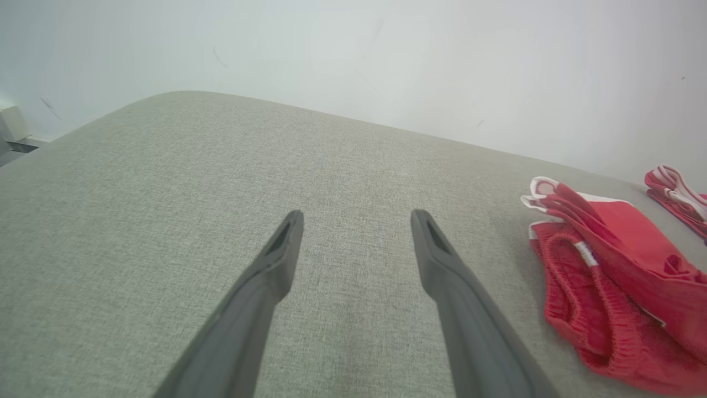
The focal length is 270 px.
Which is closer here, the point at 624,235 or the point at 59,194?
the point at 59,194

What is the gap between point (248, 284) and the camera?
7.3 cm

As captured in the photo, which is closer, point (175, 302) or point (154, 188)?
point (175, 302)

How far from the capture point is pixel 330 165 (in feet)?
0.94

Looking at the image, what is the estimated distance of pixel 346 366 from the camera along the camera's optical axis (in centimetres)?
15.2

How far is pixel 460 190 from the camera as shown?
296 millimetres

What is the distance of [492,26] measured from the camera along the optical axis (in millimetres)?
507

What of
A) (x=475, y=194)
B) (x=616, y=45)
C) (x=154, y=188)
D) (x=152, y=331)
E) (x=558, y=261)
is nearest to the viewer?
(x=152, y=331)

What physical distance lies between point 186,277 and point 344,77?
528mm

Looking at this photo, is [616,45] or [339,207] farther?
[616,45]

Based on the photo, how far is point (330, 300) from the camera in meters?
0.18

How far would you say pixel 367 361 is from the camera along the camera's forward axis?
15.6cm

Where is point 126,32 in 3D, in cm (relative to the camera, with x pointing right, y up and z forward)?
(-47.8, 37.3, 53.3)

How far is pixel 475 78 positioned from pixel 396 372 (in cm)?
60.2

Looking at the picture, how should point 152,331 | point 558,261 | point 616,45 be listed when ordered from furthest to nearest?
point 616,45 → point 558,261 → point 152,331

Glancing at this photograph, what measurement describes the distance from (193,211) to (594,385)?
0.31m

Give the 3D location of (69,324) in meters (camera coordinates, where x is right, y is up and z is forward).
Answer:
(-0.158, -0.065, 0.139)

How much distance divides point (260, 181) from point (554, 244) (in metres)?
0.25

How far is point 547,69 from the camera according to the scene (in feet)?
1.78

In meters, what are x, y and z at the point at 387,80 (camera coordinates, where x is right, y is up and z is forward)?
(0.074, 0.277, 0.574)

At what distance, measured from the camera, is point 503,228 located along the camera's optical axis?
0.848 feet

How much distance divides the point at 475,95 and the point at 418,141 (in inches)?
11.35

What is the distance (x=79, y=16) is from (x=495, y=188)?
863mm
